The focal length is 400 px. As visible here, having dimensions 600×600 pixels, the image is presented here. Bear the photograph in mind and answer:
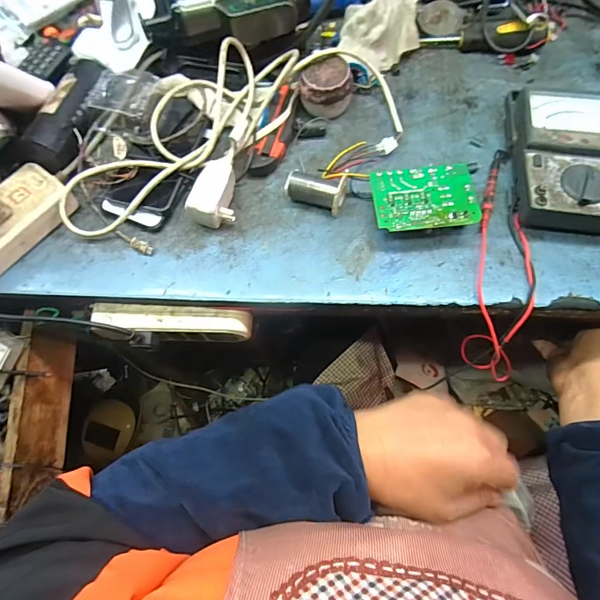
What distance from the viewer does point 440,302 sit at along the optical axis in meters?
0.396

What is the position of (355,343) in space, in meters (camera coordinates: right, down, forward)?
(0.092, 0.072, 0.658)

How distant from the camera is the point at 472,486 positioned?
28.3cm

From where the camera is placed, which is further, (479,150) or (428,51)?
(428,51)

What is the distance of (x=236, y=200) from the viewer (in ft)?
1.502

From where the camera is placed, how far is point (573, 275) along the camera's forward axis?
397 mm

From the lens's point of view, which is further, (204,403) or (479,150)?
(204,403)

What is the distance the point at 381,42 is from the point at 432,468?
520 millimetres

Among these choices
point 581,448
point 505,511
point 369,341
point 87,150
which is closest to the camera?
point 505,511

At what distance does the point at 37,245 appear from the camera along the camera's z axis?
1.462 feet

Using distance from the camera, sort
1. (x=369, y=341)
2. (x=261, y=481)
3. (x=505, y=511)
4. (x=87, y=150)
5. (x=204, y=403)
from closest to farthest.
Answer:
(x=261, y=481)
(x=505, y=511)
(x=87, y=150)
(x=369, y=341)
(x=204, y=403)

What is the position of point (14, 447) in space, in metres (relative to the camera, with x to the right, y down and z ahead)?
(-0.347, 0.179, 0.481)

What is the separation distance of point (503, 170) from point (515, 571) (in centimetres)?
40.0

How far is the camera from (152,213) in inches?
17.34

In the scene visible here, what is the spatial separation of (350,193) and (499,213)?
0.164 metres

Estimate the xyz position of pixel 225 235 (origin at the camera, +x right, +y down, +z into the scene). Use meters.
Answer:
(-0.083, -0.072, 0.440)

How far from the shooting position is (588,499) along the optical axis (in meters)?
0.376

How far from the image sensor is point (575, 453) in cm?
40.4

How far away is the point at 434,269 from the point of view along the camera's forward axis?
411mm

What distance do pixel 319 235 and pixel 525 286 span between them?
0.709 feet

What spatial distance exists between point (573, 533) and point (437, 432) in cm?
22.2

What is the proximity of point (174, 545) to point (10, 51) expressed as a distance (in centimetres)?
66.4
